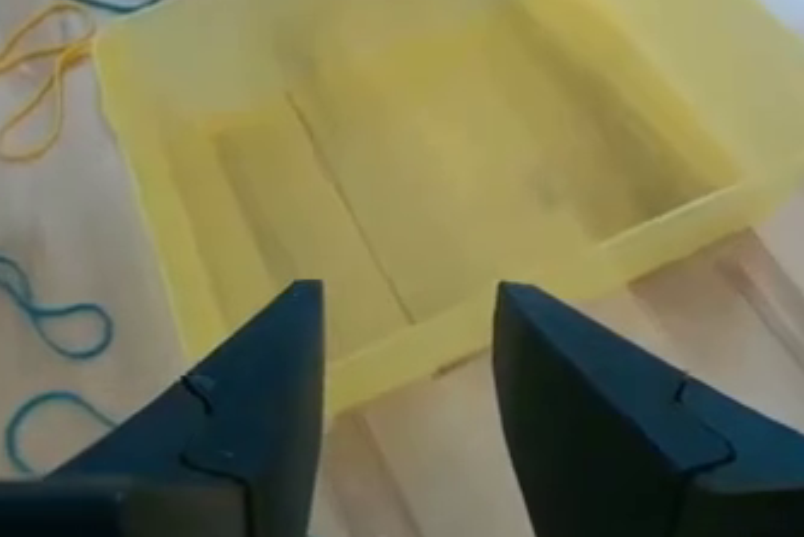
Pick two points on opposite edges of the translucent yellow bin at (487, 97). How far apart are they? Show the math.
Real span ~ 26.4 cm
Opposite edges: (158, 245), (759, 4)
Apparent span = sqrt((759 - 158)**2 + (245 - 4)**2) = 648 px
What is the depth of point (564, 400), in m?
0.08
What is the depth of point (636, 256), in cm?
28.8
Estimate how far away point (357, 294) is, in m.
0.33
